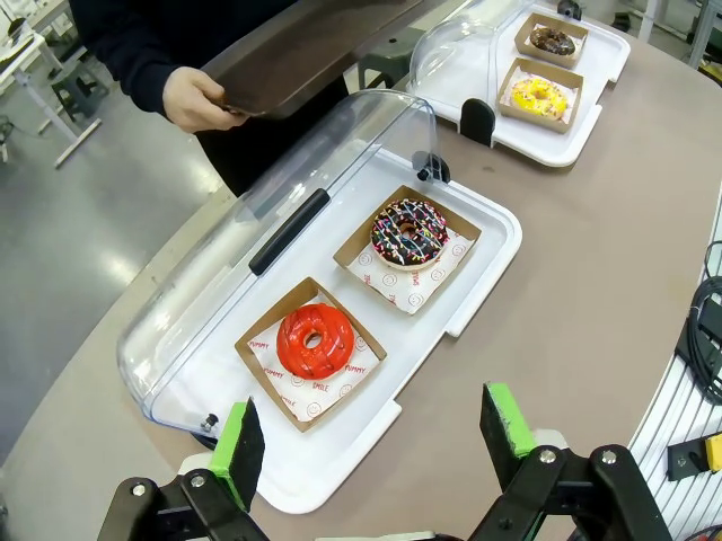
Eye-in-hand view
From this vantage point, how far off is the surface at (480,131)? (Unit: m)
Somewhere near 0.566 metres.
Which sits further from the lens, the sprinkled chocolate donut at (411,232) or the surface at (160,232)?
The surface at (160,232), I'd say.
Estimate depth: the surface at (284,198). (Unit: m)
About 0.367 metres from the camera.
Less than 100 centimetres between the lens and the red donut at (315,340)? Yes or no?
yes
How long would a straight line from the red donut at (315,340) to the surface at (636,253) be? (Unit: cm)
Best guess: 44.5 centimetres.
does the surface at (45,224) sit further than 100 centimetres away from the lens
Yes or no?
yes
